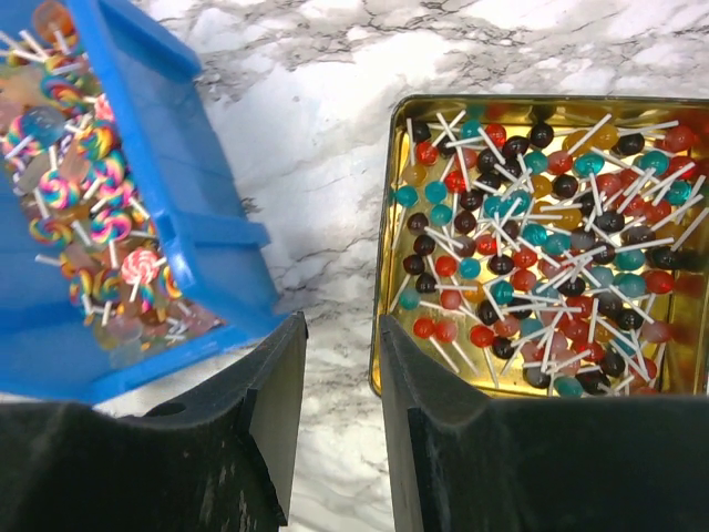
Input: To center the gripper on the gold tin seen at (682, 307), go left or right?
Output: Right
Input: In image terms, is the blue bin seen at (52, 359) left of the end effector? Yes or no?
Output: Yes
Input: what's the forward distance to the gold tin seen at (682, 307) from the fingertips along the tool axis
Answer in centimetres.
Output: 6 centimetres
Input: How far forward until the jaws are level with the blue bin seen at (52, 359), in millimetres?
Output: 50 millimetres
